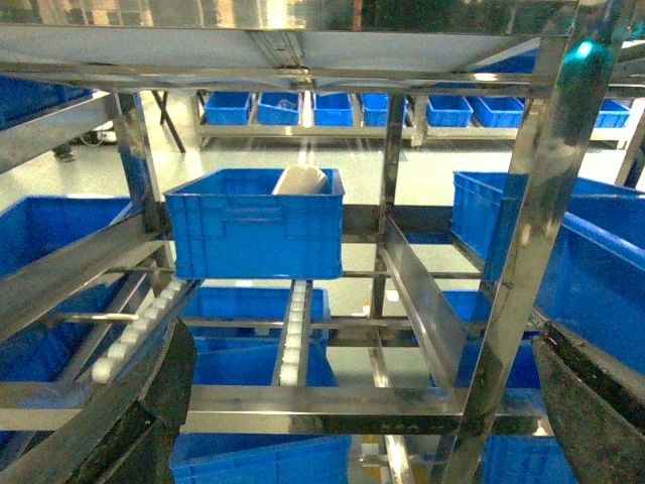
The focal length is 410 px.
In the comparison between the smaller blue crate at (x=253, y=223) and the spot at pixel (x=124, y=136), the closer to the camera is the smaller blue crate at (x=253, y=223).
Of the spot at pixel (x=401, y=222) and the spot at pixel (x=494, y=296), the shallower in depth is the spot at pixel (x=494, y=296).
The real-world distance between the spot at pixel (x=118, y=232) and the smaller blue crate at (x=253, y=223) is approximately 43.4cm.
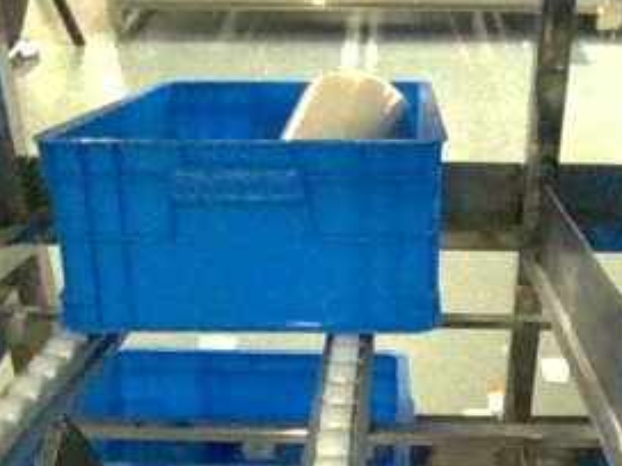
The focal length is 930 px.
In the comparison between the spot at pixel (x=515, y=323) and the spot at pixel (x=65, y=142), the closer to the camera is the spot at pixel (x=65, y=142).
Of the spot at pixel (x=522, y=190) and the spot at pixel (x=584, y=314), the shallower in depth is the spot at pixel (x=584, y=314).
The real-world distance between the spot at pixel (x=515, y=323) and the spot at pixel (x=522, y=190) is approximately 19.9cm.
